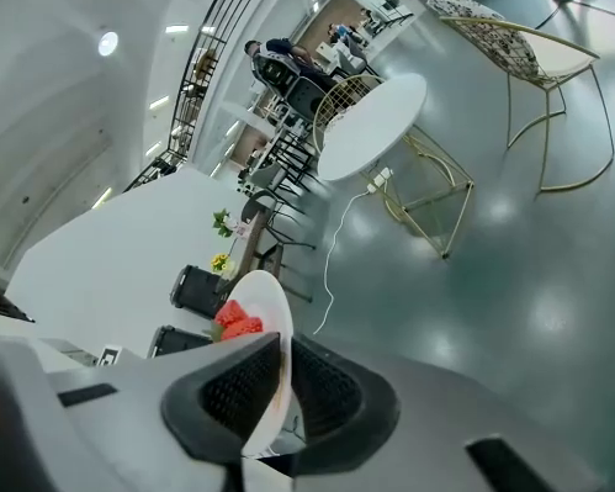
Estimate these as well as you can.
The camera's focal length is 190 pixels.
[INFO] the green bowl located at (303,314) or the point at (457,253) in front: no green bowl visible
[INFO] the tabletop located at (370,130) camera distance: 53 cm
